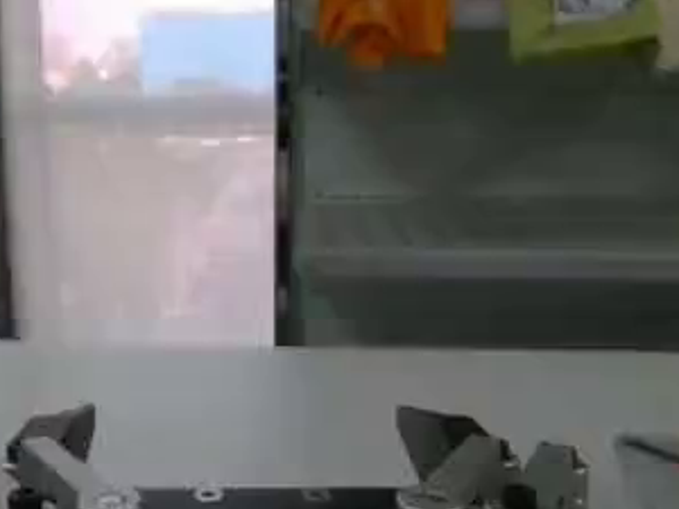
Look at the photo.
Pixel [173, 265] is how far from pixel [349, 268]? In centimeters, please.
75.1 cm
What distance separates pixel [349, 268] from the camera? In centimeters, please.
114.2 cm
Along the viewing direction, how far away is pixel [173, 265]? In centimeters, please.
176.8 cm
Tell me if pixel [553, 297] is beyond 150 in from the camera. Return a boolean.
false
